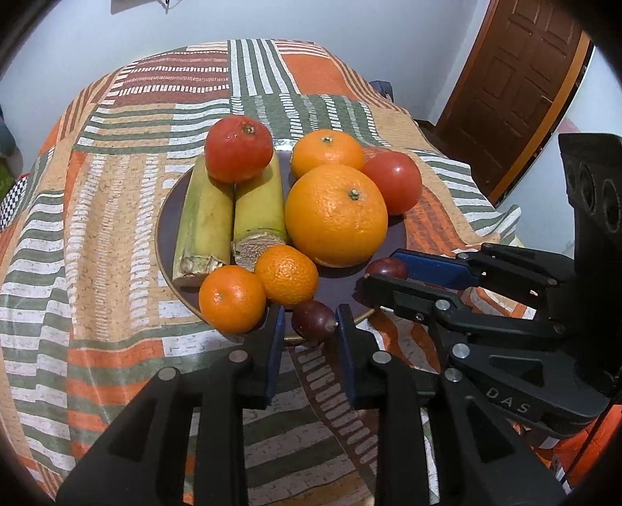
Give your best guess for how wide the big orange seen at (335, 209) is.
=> 6.2 cm
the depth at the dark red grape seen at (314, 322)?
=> 11.0 cm
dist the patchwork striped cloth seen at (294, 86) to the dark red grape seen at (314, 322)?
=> 35.7 cm
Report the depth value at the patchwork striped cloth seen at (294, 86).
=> 31.3 cm
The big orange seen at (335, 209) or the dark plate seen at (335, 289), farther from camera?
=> The dark plate
